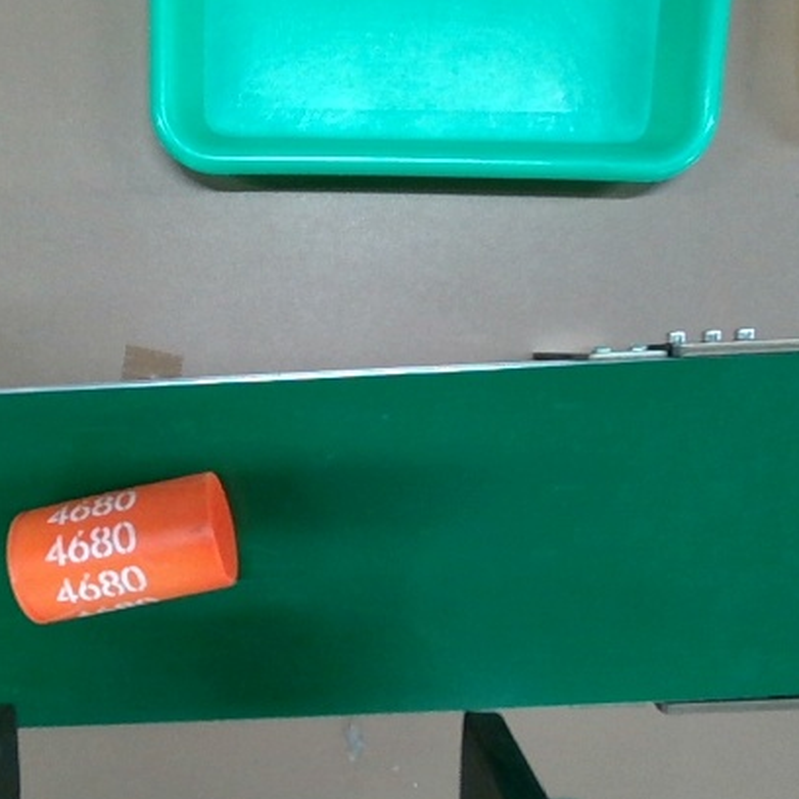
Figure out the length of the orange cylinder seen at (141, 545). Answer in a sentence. The longest side of the orange cylinder seen at (141, 545) is approximately 0.082m.
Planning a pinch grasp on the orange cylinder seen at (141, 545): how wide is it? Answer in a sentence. The real width of the orange cylinder seen at (141, 545) is roughly 0.042m.
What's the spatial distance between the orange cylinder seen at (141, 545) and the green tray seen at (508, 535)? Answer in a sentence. A straight line from the orange cylinder seen at (141, 545) to the green tray seen at (508, 535) would be 0.152m long.
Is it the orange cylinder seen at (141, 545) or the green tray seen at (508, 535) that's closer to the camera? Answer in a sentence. Comparing the orange cylinder seen at (141, 545) and the green tray seen at (508, 535), the smaller distance from the camera belongs to the orange cylinder.
